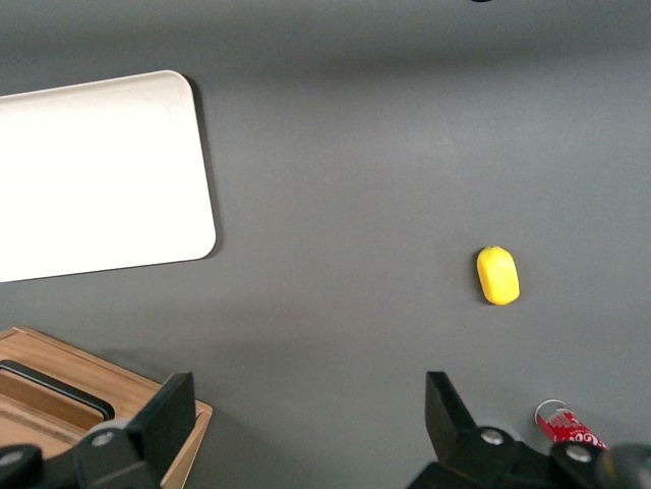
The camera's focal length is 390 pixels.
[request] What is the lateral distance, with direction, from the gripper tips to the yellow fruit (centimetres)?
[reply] right 22.7
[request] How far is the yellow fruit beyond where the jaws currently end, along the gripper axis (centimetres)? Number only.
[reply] 36.3
